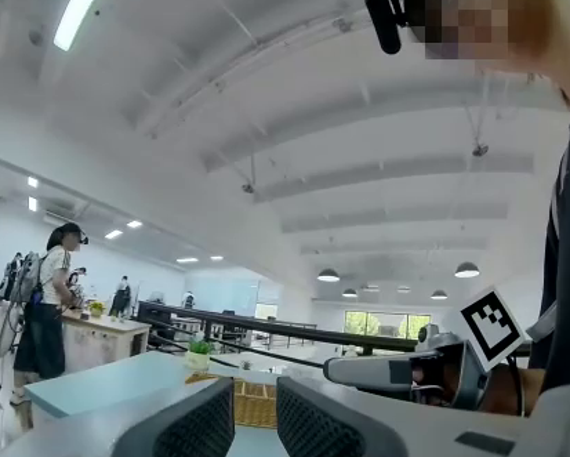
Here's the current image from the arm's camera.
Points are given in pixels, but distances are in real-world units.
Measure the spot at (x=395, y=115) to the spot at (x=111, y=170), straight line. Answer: Around 3.818 metres.
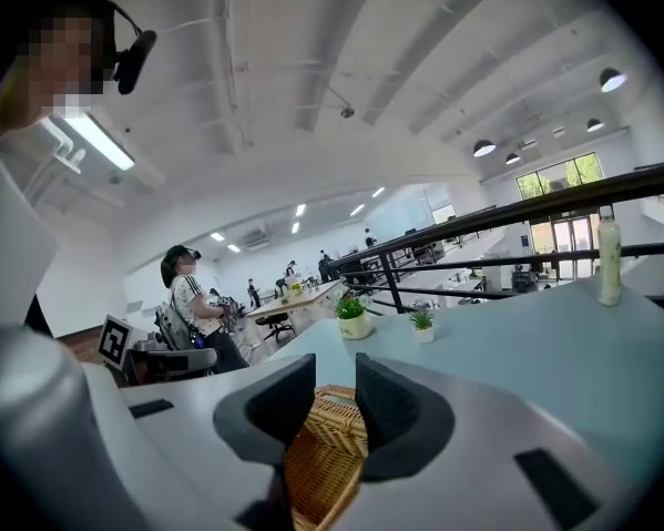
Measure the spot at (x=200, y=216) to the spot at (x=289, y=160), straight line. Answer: Around 1.780 metres.
